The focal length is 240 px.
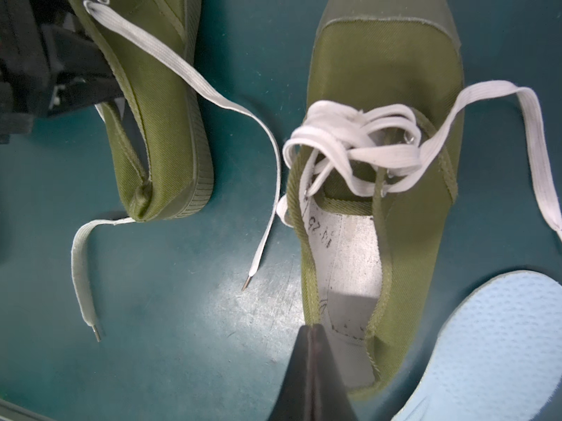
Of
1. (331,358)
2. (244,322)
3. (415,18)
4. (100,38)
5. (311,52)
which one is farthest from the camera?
(244,322)

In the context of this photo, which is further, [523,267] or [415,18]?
[523,267]

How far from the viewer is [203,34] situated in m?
0.226

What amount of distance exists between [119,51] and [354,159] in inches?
6.54

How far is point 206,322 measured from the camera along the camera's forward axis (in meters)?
0.249

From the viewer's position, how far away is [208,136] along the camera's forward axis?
232 mm

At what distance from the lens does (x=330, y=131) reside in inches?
4.04

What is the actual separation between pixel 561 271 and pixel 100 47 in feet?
1.117

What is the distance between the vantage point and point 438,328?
181 mm

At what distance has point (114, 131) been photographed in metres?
0.191

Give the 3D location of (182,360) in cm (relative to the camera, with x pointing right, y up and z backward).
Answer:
(-10.2, -14.7, -26.3)

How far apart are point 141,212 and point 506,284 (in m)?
0.277

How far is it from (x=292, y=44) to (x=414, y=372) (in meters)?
0.280

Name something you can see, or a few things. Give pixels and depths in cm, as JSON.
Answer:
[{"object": "insole", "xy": [491, 345], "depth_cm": 16.8}]

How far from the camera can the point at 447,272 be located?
0.576ft

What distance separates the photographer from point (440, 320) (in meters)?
0.180

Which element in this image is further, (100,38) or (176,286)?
(176,286)

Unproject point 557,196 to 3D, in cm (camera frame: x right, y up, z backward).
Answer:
(19.9, 0.9, -15.0)
